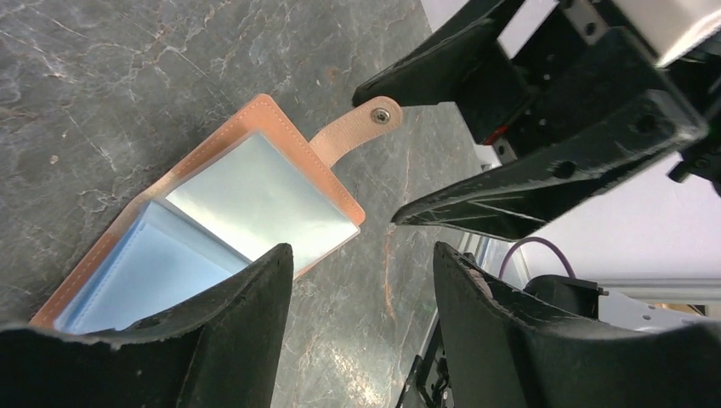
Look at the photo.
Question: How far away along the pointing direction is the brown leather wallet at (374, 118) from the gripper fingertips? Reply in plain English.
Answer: To be level with the brown leather wallet at (374, 118), the gripper must still advance 84 millimeters.

